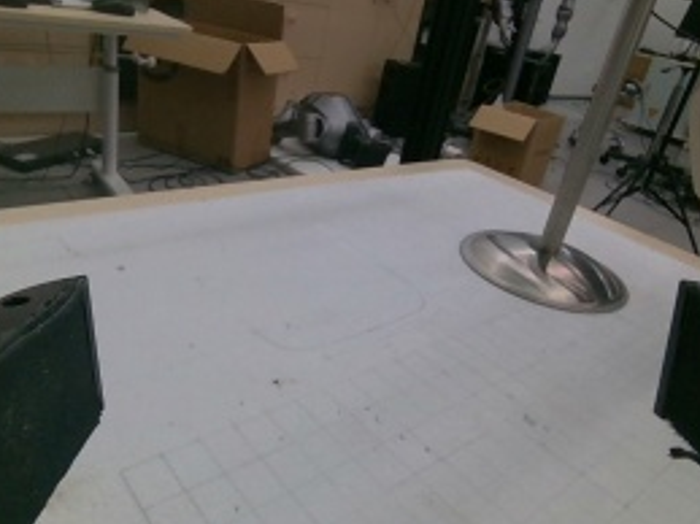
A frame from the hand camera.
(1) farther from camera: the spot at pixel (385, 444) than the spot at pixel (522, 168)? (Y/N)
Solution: N
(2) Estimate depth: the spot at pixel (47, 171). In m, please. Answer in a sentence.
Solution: The distance between the lens and the spot at pixel (47, 171) is 2.11 m.
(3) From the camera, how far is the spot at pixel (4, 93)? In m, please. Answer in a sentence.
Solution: In camera coordinates, the spot at pixel (4, 93) has a depth of 1.71 m.
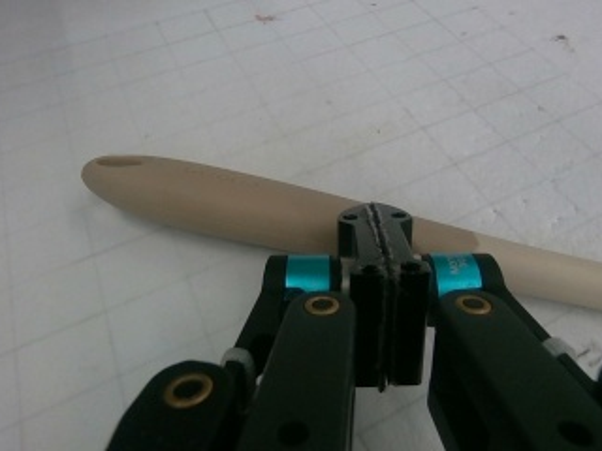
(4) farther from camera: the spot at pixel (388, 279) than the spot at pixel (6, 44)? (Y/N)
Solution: N
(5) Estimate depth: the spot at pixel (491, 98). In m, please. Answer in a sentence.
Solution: The distance between the lens and the spot at pixel (491, 98) is 0.16 m.
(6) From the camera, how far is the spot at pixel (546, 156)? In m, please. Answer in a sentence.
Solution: In camera coordinates, the spot at pixel (546, 156) has a depth of 0.14 m.
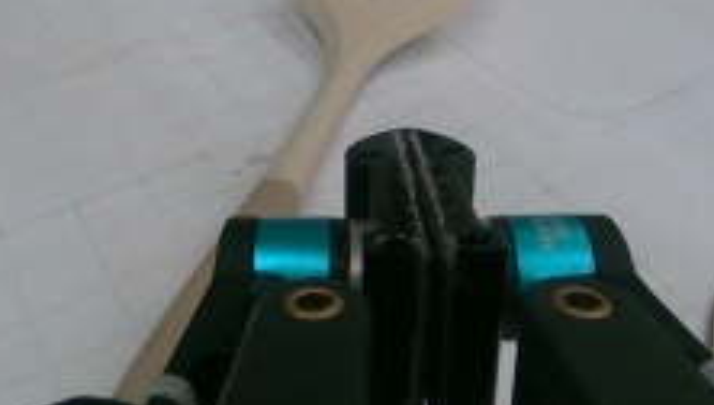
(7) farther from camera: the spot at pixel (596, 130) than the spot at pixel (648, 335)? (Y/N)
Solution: Y
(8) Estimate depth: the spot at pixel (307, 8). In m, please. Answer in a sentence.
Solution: The distance between the lens and the spot at pixel (307, 8) is 0.30 m.
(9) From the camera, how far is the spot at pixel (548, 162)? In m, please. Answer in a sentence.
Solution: In camera coordinates, the spot at pixel (548, 162) has a depth of 0.26 m.
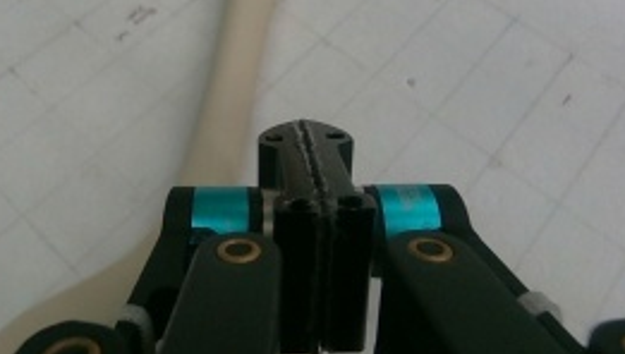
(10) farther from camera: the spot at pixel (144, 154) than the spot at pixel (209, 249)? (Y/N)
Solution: Y
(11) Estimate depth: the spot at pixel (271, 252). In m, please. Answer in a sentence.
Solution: The distance between the lens and the spot at pixel (271, 252) is 0.07 m.
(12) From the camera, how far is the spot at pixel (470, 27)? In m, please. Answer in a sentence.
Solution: In camera coordinates, the spot at pixel (470, 27) has a depth of 0.17 m.
